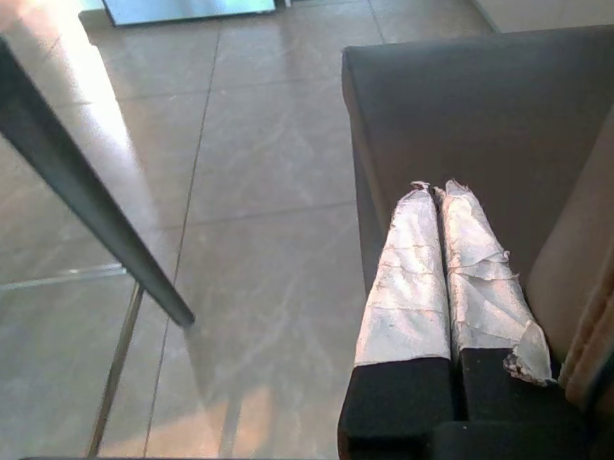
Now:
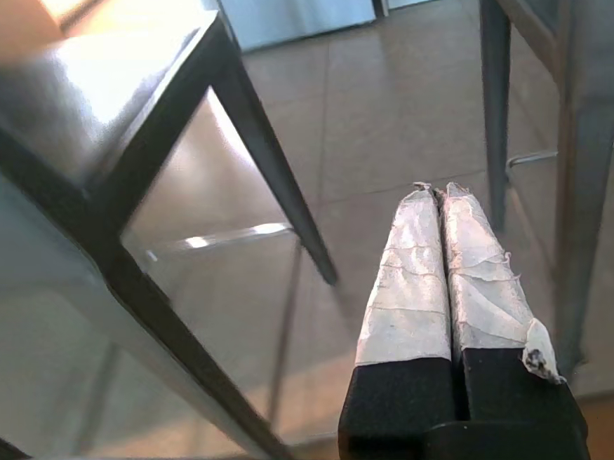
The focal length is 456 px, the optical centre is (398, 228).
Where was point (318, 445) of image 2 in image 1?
out of view
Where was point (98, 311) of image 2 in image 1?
out of view
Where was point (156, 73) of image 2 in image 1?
out of view
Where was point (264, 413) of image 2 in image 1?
out of view
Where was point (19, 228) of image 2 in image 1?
out of view
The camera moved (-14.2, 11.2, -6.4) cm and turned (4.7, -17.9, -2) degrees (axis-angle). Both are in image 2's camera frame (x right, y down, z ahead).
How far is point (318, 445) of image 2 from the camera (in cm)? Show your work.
Match in image 1: out of view, so can't triangulate
Estimated depth: about 73.4 cm
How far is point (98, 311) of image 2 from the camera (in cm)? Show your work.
Match in image 1: out of view, so can't triangulate
Estimated depth: about 34.5 cm
